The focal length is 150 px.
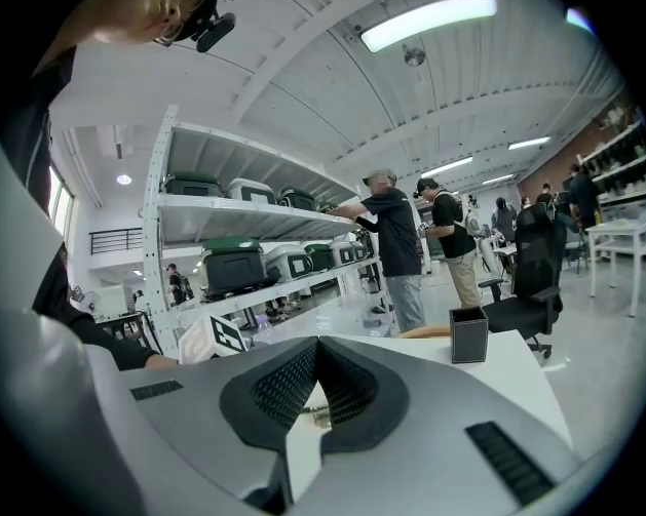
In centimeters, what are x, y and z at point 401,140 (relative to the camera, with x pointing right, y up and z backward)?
(118.8, 179.6, -188.4)

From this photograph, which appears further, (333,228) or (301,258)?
(333,228)

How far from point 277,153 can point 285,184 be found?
36.9 cm

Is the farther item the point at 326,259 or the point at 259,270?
the point at 326,259

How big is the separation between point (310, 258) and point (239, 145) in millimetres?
854

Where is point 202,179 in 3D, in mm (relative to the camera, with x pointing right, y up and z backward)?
(-578, 384, -589)

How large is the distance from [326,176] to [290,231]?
56.9 cm

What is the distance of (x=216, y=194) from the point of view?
639 millimetres

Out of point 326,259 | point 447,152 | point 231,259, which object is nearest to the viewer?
point 231,259

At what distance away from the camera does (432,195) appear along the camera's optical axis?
1.355 metres

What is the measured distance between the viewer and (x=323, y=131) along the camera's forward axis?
5.797ft

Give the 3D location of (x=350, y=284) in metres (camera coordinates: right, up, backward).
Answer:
(0.383, -0.370, -2.103)

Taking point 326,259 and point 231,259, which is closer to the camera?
point 231,259

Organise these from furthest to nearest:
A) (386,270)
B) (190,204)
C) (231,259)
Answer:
(386,270) > (231,259) > (190,204)

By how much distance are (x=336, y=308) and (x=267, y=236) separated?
99.4cm

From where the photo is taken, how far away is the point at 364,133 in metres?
1.913

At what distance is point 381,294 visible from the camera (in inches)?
66.48

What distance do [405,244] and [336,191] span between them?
3.163 ft

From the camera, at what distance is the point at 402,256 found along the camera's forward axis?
94.8 cm

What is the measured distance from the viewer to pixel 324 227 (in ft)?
4.473

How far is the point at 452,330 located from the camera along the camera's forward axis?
0.937 feet

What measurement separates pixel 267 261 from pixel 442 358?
36.81 inches

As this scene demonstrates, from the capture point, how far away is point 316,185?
1.360 m
